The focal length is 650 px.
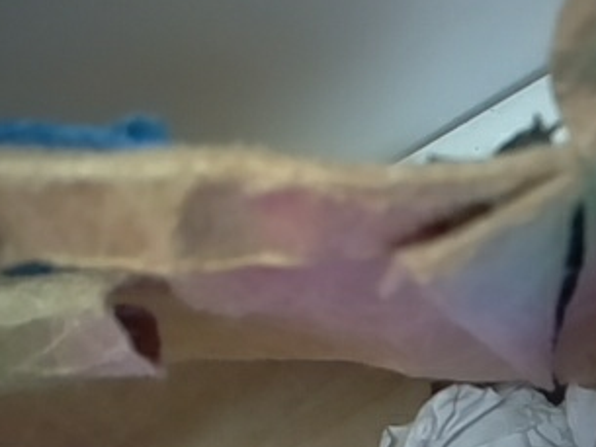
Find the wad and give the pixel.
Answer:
(337, 280)

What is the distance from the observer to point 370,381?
5.41 inches

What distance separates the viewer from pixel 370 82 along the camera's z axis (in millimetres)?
130

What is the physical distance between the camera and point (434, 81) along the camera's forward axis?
13.9 cm

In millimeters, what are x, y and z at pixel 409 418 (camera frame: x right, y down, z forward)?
(23, 41, 133)

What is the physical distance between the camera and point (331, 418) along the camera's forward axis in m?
0.136

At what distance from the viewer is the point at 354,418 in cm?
13.5

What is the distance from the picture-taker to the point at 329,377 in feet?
0.458

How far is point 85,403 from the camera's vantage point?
135mm

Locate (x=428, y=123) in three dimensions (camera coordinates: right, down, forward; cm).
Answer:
(3.0, -2.3, 15.1)

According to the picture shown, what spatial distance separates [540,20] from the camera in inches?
5.49
